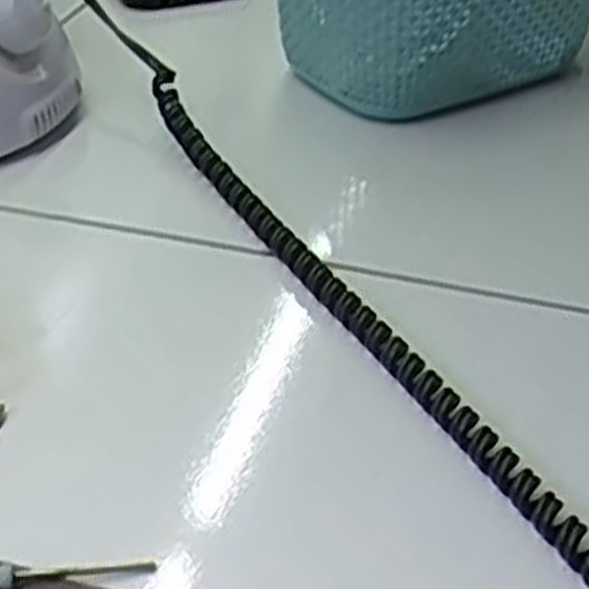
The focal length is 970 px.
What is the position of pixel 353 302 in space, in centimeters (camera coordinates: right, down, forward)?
(2.1, 0.3, 34.9)

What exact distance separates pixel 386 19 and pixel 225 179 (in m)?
0.105

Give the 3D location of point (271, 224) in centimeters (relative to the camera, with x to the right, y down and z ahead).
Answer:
(-0.9, -2.8, 38.8)

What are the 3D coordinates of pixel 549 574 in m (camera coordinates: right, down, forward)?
(0.072, 0.079, 0.270)

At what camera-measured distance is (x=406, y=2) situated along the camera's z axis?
1.414 feet

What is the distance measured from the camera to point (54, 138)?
0.464 metres

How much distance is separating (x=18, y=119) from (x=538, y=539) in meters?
0.292

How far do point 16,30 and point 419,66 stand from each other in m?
0.182

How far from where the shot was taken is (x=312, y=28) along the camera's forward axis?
0.474m

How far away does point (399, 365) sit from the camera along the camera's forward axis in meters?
0.324

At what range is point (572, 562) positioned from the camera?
26.2cm

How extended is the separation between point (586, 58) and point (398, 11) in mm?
150

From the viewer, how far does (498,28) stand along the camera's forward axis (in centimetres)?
46.8

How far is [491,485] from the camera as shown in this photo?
288mm

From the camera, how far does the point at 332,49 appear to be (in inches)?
18.52

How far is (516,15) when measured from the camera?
469 mm
